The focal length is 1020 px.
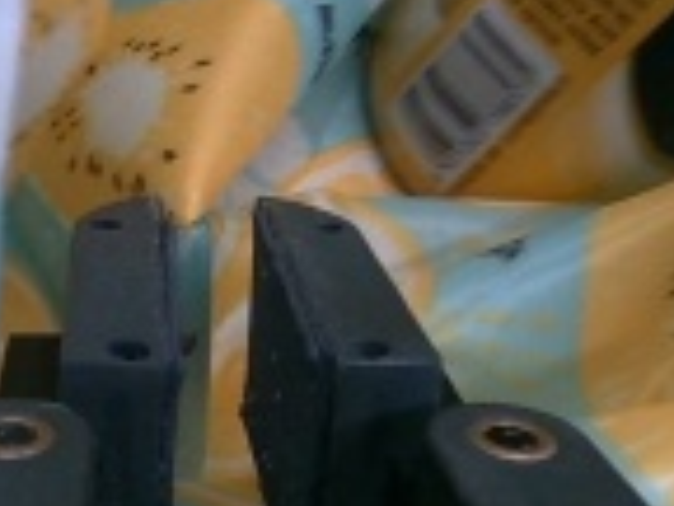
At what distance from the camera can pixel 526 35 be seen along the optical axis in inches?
5.53

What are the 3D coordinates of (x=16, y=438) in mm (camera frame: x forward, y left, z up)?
(71, 23, -13)

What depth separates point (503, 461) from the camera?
7.2 cm

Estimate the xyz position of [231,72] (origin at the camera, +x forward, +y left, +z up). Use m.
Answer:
(0.121, 0.013, 0.021)

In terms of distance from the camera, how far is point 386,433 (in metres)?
0.080

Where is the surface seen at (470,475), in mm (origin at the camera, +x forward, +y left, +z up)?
(70, -8, -15)

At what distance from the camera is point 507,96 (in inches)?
5.79

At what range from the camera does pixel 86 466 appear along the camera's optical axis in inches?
2.62

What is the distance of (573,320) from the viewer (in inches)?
4.88

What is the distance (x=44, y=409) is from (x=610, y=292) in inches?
3.03

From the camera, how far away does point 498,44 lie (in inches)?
5.67

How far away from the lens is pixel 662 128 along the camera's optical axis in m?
0.139

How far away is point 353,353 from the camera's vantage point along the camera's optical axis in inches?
3.16
